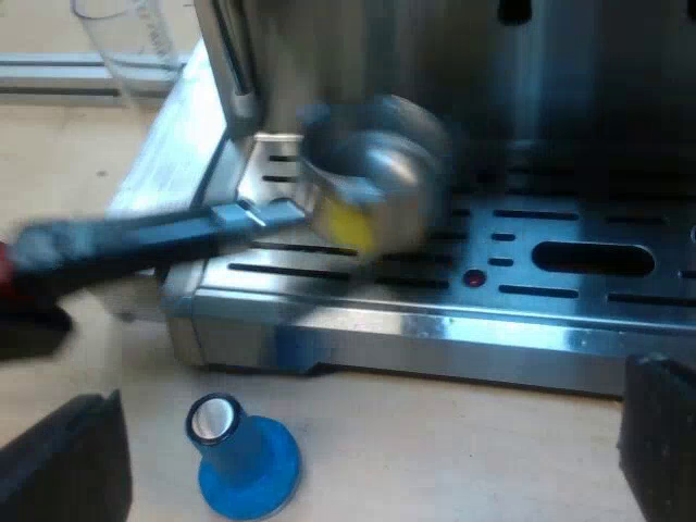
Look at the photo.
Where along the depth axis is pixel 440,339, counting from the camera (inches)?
12.3 inches.

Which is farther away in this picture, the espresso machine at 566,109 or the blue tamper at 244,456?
The espresso machine.

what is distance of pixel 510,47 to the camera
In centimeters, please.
32.9 centimeters.

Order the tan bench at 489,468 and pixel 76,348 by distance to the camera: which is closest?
The tan bench at 489,468.

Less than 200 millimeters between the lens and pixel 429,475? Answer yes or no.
No.

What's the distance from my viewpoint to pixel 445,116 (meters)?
0.369 meters.

